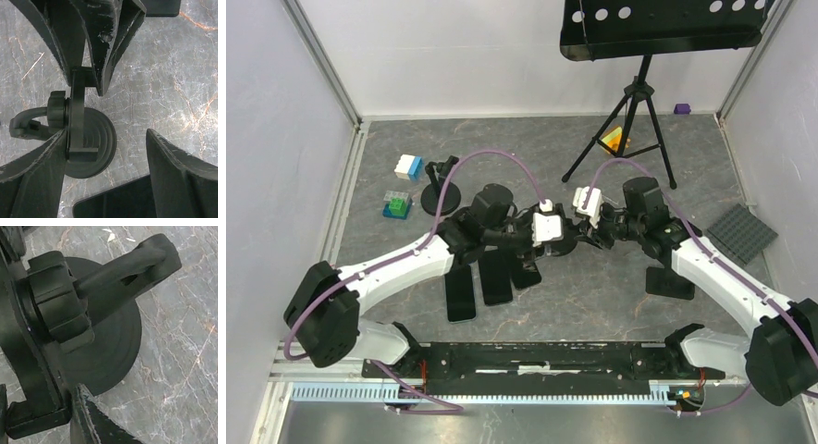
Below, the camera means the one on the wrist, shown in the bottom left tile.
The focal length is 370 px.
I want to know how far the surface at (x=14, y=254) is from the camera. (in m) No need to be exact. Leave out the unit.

0.12

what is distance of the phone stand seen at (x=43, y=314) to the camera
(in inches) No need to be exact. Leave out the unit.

5

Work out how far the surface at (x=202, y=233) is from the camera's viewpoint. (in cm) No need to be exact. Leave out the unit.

35

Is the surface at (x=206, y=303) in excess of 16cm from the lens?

yes

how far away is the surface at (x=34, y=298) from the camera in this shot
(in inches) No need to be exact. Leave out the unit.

5

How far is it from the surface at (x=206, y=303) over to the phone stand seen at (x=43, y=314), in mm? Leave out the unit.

248

